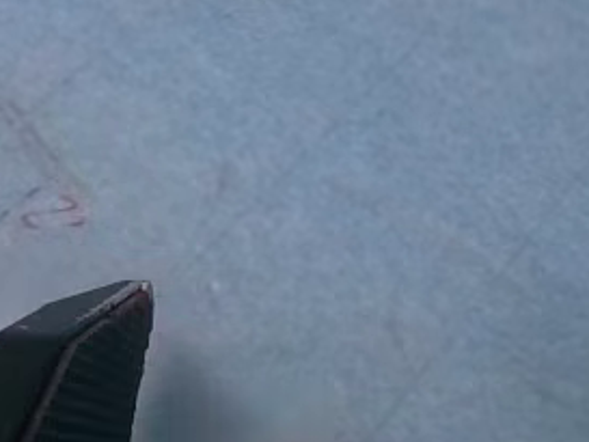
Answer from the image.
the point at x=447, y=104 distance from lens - 14.8 cm.
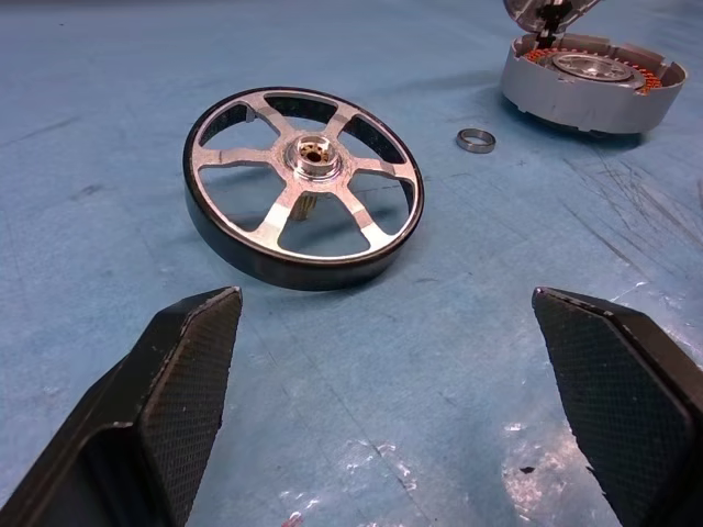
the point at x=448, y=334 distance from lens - 13.6 cm.
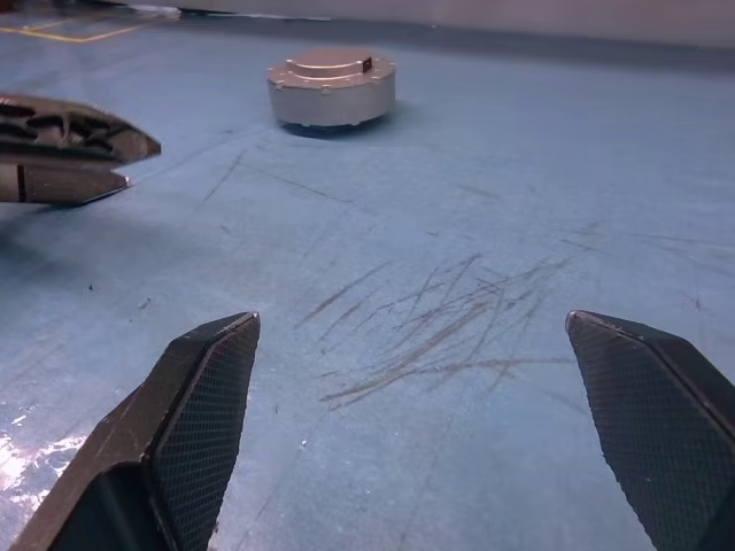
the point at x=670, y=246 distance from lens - 21.8 cm.
